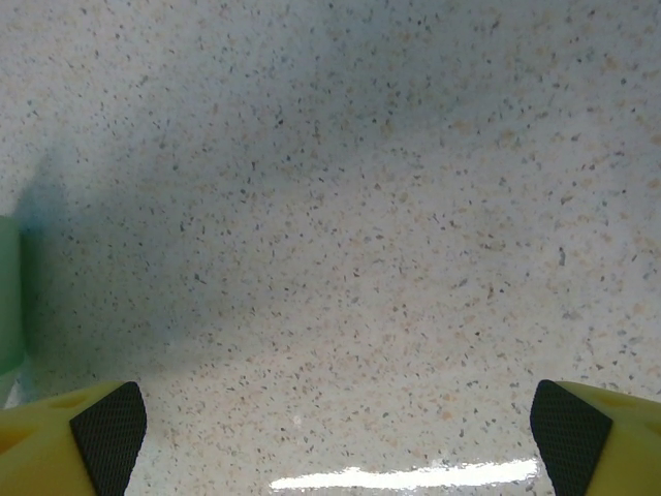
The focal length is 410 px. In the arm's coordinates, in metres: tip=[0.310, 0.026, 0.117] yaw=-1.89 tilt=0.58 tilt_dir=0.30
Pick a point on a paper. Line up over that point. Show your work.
Paper: pixel (8, 295)
Where the gripper would land: (417, 324)
Gap right in the image ≈ -0.284 m
Gap up in the image ≈ 0.008 m
Image right, in the arm's axes = (cos(yaw), sin(yaw)) = (cos(-1.89), sin(-1.89)) = (-0.314, -0.949)
Image up, in the arm's axes = (-sin(yaw), cos(yaw)) = (0.949, -0.314)
Move = gap right × image right + gap up × image up = -0.284 × (-0.314, -0.949) + 0.008 × (0.949, -0.314) = (0.097, 0.267) m
Goal = tip + move = (0.310, 0.026) + (0.097, 0.267) = (0.407, 0.293) m
Length of the move = √(0.097² + 0.267²) = 0.284 m
Lined up to begin with (within 0.02 m)? 0.284 ≥ 0.02, so no
